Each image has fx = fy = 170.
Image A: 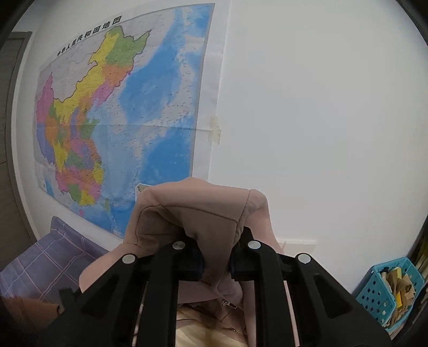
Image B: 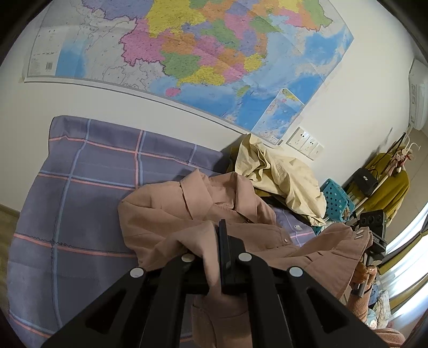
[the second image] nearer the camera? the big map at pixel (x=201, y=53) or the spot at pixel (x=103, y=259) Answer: spot at pixel (x=103, y=259)
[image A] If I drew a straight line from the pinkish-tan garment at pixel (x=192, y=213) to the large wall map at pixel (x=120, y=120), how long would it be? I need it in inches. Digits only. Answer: 12.4
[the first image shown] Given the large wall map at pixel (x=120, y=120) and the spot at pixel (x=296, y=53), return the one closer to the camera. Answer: spot at pixel (x=296, y=53)
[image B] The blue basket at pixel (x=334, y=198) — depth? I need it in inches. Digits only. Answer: 33.7
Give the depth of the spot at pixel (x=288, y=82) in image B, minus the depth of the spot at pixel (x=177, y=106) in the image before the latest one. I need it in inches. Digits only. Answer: 4.8
